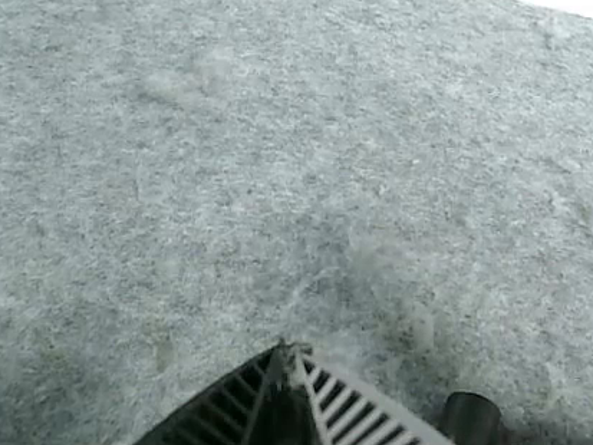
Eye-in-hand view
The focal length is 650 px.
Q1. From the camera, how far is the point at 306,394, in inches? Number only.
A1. 4.6

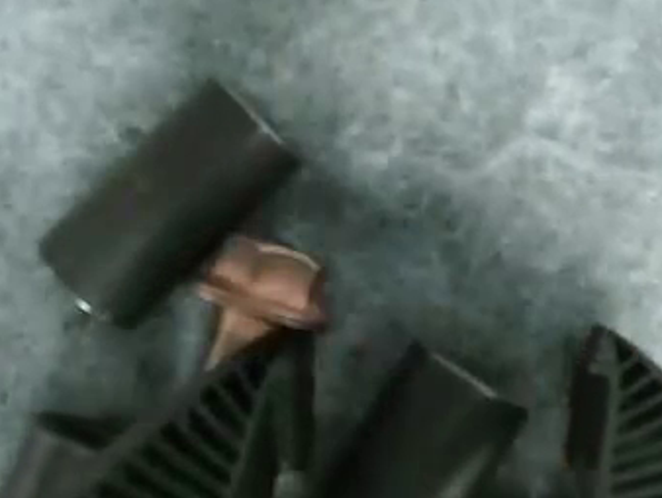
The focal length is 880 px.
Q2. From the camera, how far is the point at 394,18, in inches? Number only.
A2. 5.0

